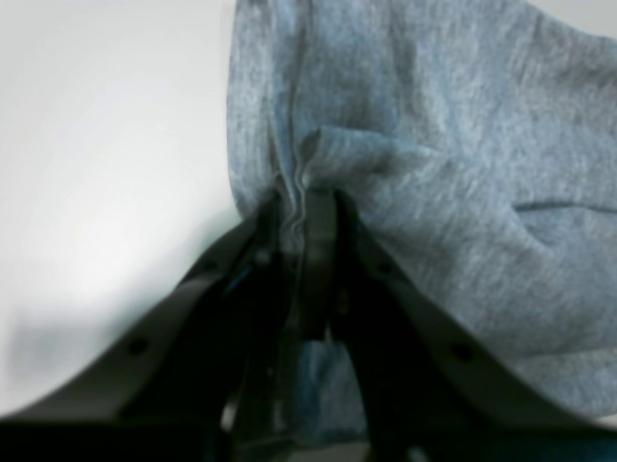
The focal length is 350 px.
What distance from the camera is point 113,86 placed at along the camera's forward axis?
11.7cm

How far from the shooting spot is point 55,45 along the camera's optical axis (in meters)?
0.111

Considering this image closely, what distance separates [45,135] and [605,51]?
8.92 inches

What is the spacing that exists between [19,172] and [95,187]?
0.88 inches

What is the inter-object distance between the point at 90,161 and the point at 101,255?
3.2cm

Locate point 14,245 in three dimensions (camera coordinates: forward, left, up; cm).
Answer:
(11.5, 9.8, -0.5)

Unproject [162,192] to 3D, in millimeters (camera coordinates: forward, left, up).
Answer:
(126, 53, 14)

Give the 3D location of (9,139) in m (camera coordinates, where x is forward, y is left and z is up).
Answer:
(0.111, 0.096, 0.029)

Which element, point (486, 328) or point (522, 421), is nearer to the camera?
point (522, 421)

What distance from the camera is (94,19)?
4.44 inches

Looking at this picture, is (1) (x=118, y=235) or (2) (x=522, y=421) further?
(1) (x=118, y=235)

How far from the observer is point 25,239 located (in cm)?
11.5

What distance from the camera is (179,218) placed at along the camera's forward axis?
0.128 meters

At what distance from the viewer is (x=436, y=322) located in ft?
0.228

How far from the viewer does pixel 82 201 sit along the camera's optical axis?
0.389ft

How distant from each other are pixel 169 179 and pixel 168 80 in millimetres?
34

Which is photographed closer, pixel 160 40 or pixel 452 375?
pixel 452 375

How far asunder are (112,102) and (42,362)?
0.095 m

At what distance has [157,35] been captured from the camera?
0.387 feet

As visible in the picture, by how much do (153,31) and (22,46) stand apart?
40 mm

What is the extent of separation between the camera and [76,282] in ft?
0.399
